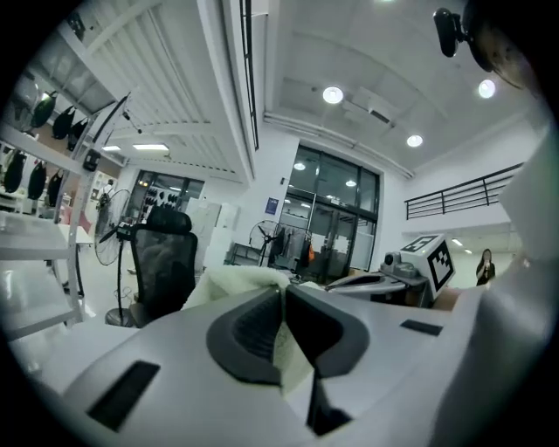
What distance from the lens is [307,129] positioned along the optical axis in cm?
367.0

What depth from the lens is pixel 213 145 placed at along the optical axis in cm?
232.5

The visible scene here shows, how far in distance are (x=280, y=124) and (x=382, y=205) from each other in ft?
14.36

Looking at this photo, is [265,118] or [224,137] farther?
[265,118]

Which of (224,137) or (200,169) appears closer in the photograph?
(224,137)

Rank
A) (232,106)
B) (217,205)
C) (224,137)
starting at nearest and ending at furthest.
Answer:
(232,106) < (224,137) < (217,205)

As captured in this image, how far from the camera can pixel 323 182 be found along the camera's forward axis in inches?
159.29

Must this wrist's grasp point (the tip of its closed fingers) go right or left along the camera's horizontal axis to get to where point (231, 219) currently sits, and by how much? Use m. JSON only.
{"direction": "left", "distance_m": 1.179}

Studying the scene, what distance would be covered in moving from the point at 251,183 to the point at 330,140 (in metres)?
3.10

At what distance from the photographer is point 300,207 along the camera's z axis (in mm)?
3863

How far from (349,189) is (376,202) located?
1169 mm

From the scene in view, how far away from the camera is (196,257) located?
2.77 metres

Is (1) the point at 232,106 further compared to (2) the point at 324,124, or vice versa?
(2) the point at 324,124

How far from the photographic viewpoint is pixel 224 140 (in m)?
1.74

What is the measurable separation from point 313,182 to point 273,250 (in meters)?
2.40

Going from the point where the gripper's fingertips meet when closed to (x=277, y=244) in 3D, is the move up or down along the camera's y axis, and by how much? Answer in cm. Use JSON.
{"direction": "down", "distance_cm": 51.0}

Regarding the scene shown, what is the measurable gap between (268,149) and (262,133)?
2.340 feet

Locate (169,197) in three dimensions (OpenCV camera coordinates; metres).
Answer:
(-3.662, -0.807, 3.544)

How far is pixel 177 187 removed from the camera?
11.913ft

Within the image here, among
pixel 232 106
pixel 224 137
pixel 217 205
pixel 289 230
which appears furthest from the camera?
pixel 289 230

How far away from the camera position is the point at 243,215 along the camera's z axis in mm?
3431

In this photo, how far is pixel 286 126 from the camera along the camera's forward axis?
12.114ft

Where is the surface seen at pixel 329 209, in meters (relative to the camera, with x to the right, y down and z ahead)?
(1.556, -0.381, 3.947)

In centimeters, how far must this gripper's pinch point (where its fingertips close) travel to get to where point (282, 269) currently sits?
362.4

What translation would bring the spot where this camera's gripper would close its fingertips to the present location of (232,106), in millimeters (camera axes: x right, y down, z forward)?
(-587, -1471, 1142)

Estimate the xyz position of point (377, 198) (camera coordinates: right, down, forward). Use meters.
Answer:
(3.570, -0.860, 4.112)

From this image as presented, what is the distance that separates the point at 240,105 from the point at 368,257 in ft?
16.65
